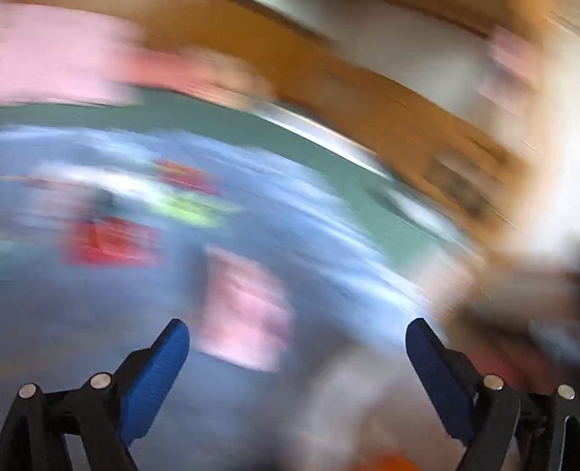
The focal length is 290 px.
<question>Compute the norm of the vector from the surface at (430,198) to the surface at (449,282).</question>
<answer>roughly 2.7 feet</answer>
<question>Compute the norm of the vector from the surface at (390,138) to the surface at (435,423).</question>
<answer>roughly 4.9 feet</answer>
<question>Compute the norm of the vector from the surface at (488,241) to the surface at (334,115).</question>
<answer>roughly 3.9 feet</answer>
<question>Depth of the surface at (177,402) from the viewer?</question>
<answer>roughly 0.7 feet</answer>
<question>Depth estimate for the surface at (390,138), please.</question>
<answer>roughly 4.9 feet</answer>
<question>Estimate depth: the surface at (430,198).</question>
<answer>roughly 4.6 feet</answer>
